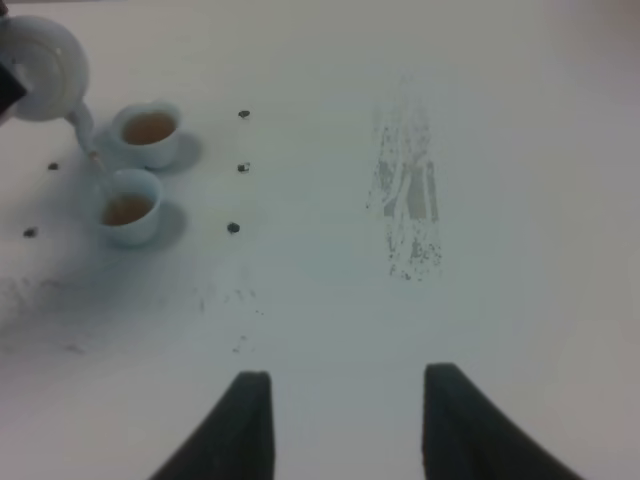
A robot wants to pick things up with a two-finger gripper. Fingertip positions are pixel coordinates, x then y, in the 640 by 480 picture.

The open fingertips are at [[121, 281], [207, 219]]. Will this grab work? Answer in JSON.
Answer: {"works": false, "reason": "slips"}

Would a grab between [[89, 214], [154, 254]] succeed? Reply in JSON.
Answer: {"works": false, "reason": "blocked"}

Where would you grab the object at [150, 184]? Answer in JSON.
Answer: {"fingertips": [[81, 242], [182, 203]]}

